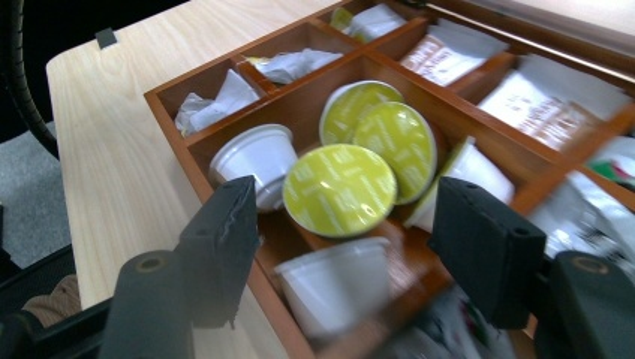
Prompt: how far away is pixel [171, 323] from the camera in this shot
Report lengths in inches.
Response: 2.0

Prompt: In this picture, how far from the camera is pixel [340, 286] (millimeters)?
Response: 117

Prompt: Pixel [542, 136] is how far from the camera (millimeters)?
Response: 157

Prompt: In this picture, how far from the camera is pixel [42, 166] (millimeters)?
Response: 1300

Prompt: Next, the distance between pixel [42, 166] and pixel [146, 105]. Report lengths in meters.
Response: 1.386

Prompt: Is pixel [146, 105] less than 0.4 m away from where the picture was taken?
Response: Yes

